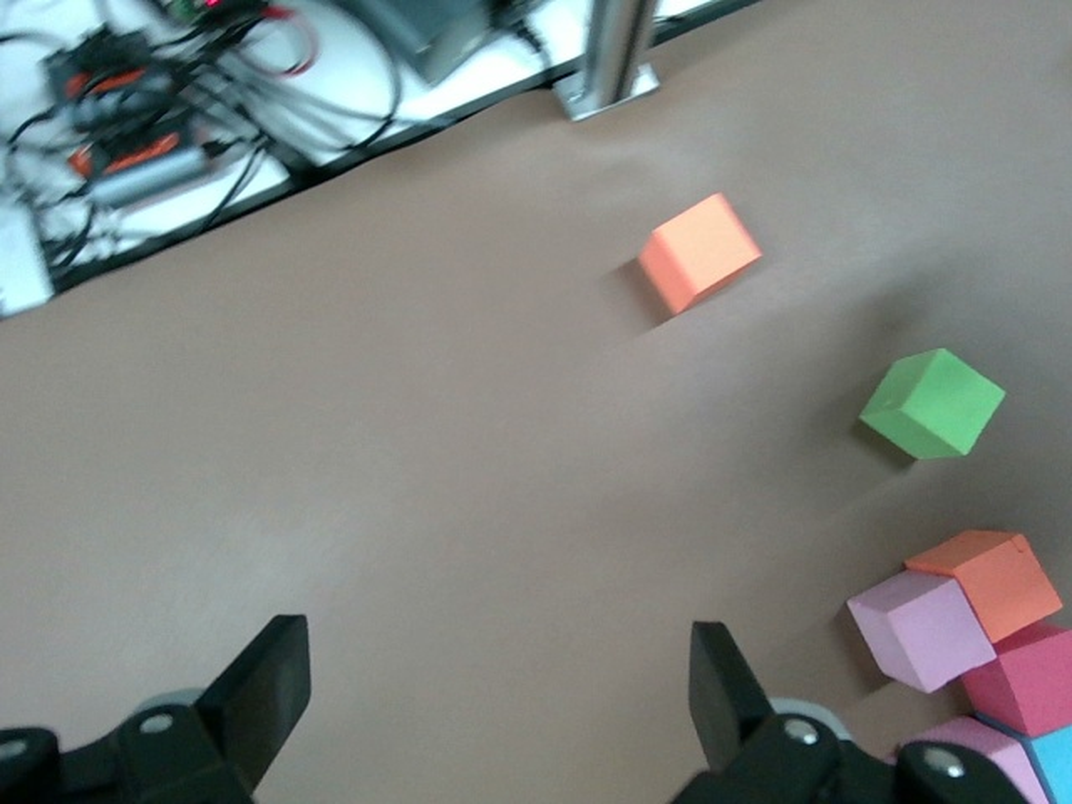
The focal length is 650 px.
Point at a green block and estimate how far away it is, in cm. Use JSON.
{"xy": [935, 402], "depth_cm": 48.8}
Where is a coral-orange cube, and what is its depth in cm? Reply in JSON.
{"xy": [699, 252], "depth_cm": 49.4}
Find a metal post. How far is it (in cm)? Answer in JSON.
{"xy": [610, 59], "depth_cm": 50.8}
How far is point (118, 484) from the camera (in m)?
0.52
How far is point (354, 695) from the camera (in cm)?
50.4
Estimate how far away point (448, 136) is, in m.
0.56
